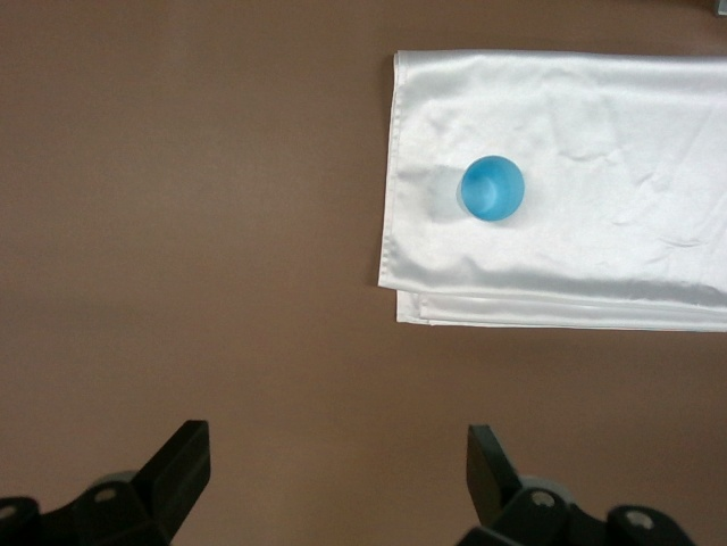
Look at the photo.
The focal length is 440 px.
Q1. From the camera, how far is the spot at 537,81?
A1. Somewhere near 56.7 centimeters.

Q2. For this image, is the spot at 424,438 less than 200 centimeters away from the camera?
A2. yes

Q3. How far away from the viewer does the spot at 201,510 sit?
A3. Its depth is about 65.0 centimeters.

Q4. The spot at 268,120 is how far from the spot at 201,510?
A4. I'd say 57.1 centimeters.

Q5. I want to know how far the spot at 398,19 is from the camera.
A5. Roughly 56.8 centimeters from the viewpoint.

